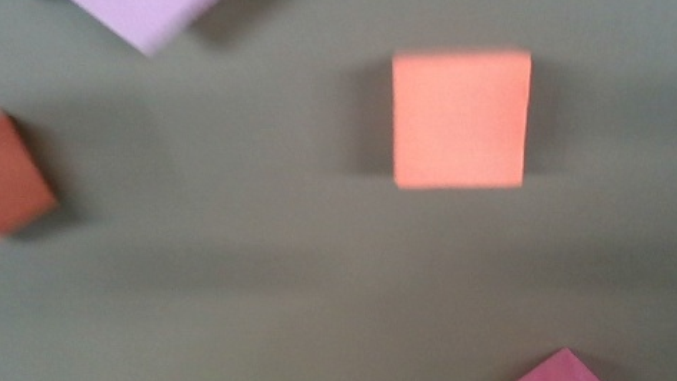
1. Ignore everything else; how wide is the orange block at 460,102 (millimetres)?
61
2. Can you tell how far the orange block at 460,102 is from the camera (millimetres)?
254
